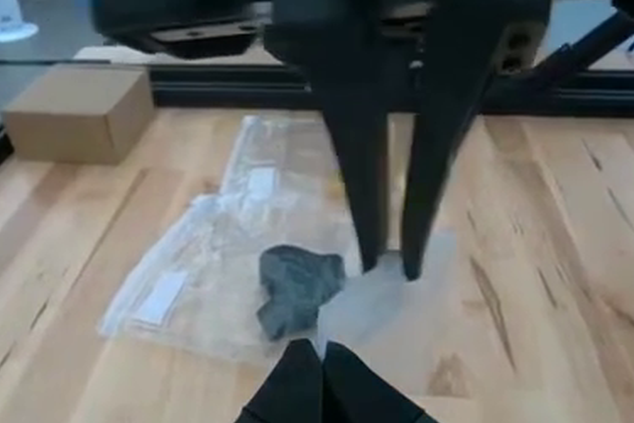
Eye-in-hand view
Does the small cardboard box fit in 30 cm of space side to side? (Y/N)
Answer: Y
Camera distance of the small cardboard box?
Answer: 48.3 cm
